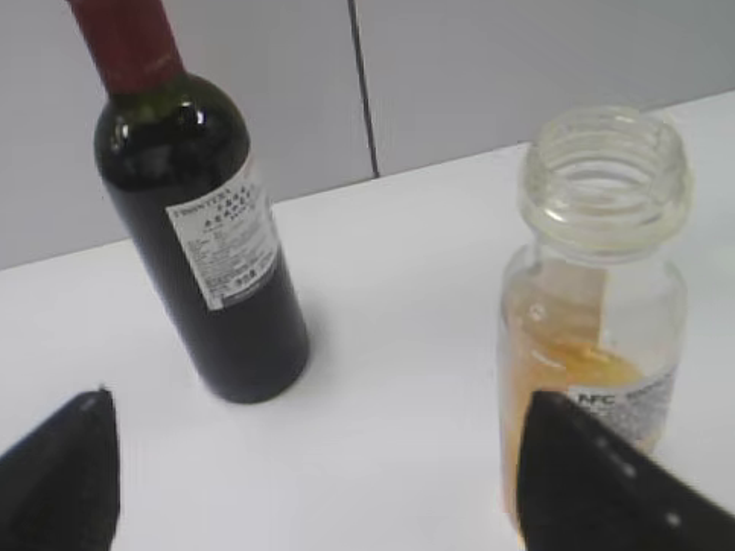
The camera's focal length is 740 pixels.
In the wrist camera view, aligning the jaws with the wine bottle takes a move of 49 millimeters left and 8 millimeters up.
The wine bottle is at a depth of 266 millimeters.
